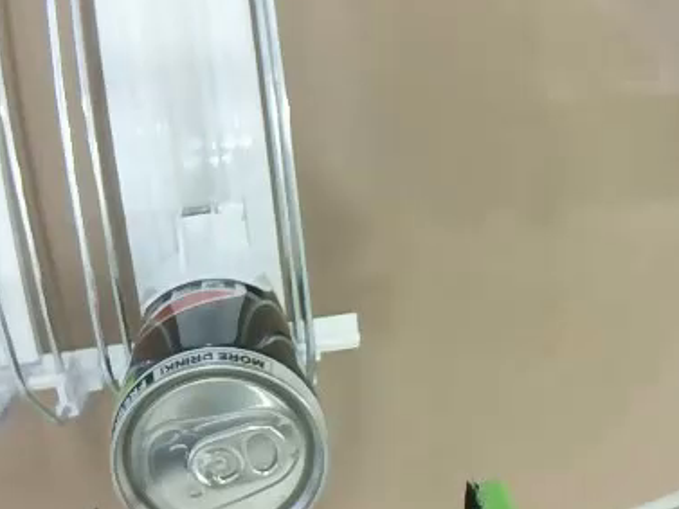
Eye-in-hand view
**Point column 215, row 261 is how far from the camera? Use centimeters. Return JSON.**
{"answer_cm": 27.2}

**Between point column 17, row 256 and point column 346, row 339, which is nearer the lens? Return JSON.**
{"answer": "point column 17, row 256"}

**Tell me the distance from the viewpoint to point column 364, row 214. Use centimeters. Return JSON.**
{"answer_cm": 29.9}

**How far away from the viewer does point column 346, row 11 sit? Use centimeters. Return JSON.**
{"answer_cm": 28.0}

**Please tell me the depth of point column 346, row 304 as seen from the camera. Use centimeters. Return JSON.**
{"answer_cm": 30.5}

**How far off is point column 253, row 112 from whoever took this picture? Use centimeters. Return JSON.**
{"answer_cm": 27.4}

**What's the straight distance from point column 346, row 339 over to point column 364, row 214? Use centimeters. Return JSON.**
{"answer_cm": 5.9}

